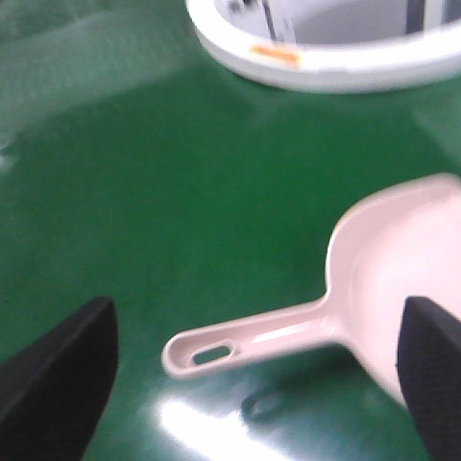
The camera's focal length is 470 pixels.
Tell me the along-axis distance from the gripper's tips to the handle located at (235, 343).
0.171 m.

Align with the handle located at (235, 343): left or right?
I'd say left.

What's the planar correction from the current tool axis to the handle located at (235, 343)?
It's 0.015 m to the left and 0.135 m down.

